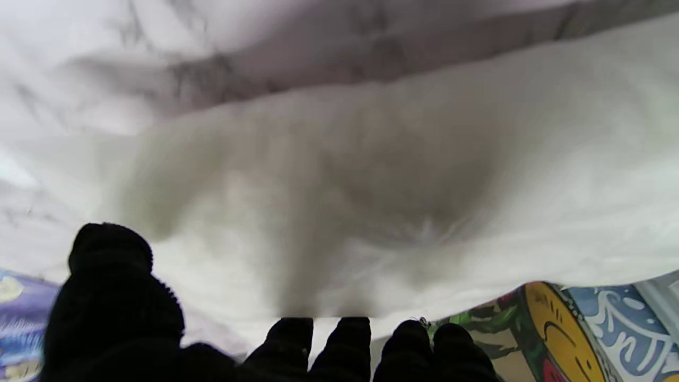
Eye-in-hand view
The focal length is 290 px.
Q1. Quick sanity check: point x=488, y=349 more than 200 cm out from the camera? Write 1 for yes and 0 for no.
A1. 0

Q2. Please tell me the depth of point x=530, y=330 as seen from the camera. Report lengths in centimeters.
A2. Approximately 67.3 cm

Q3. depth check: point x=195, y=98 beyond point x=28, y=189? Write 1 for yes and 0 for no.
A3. 0

